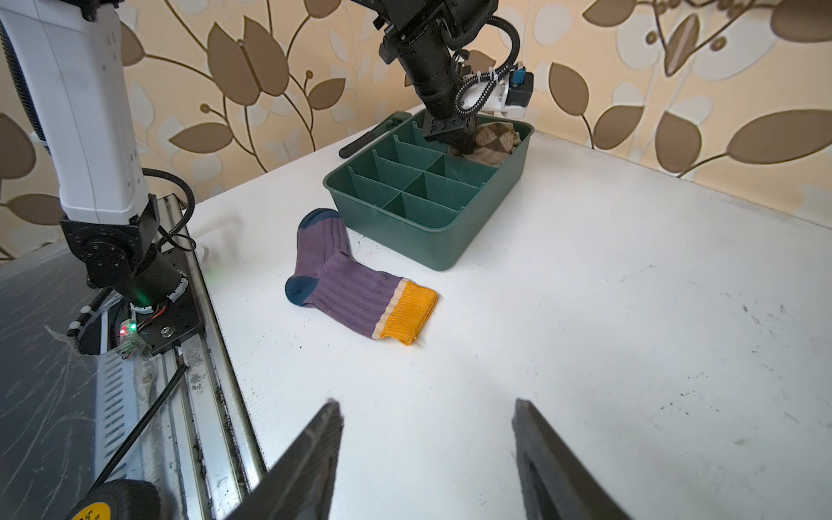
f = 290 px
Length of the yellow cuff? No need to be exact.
Approx. 7 cm
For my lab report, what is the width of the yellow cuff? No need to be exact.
Approx. 5 cm
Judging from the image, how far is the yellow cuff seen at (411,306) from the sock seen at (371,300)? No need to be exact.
Approx. 6 cm
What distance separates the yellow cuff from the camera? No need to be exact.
Approx. 36 cm
